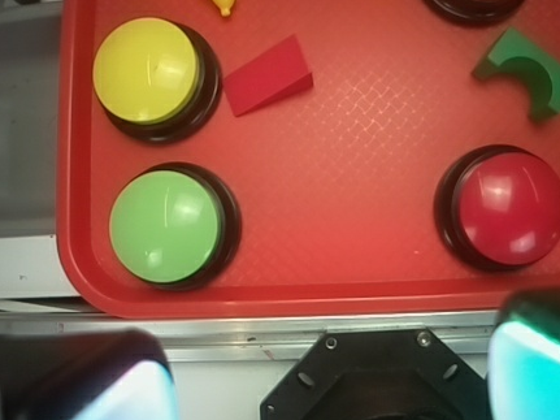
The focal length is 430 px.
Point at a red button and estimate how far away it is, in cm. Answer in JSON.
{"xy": [504, 204], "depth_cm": 27.6}
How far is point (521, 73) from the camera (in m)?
0.303
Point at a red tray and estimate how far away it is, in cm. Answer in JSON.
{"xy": [361, 238], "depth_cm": 30.2}
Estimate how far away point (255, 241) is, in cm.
30.0
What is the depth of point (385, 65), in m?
0.311
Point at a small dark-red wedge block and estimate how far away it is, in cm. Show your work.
Position in the image: (268, 77)
Edges: (225, 92), (305, 60)
Apparent size = sqrt((305 - 225)^2 + (92 - 60)^2) = 86 px
Physical size: about 6.2 cm
Distance = focal length * physical size / apparent size = 430 * 6.2 / 86 = 31.0 cm
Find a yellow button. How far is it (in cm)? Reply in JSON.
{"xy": [151, 77], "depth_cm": 27.3}
